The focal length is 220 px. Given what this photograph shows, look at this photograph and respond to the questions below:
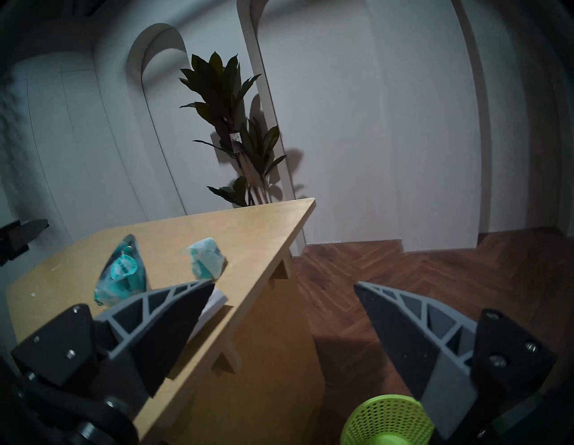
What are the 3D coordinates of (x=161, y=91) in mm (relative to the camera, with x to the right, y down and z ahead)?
(-1153, -1226, 1858)

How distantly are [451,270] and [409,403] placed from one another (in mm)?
961

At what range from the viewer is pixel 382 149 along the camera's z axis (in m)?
1.444

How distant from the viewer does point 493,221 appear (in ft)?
4.368

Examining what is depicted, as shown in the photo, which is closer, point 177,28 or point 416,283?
point 416,283

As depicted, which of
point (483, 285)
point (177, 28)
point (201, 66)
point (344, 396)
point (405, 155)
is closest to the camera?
point (344, 396)

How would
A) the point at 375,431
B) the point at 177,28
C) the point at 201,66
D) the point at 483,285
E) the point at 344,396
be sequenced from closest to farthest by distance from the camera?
the point at 375,431 < the point at 344,396 < the point at 483,285 < the point at 201,66 < the point at 177,28

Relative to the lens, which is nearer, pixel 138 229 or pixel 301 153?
pixel 138 229

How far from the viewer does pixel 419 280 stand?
1.183 m

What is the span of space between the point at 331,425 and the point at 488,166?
1708mm

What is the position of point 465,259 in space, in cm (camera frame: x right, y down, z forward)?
(112.5, 23.5, 121.2)

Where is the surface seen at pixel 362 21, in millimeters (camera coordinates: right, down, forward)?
(495, -1273, 1155)

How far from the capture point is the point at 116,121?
192.0cm

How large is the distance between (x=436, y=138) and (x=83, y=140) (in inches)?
111.94

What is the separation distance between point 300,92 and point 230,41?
1.945 ft

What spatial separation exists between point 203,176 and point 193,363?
2.108 metres

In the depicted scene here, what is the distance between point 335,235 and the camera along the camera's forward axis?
1842 millimetres

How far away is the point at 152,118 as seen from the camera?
2.014 meters

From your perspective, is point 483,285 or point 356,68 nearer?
point 483,285

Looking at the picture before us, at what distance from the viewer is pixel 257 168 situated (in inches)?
59.95

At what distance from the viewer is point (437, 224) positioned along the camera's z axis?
1334mm

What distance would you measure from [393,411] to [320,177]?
57.71 inches

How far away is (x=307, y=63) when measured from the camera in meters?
1.389
